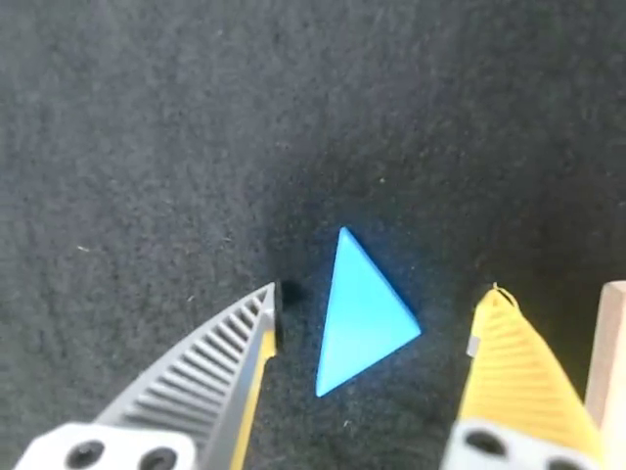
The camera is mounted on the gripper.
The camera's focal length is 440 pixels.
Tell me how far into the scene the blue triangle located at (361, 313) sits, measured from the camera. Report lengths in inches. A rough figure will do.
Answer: 5 inches
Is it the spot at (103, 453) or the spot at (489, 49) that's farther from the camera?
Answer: the spot at (489, 49)
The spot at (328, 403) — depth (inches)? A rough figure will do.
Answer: 5 inches
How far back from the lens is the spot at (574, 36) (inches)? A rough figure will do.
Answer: 4 inches
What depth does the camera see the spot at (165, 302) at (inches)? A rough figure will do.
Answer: 5 inches
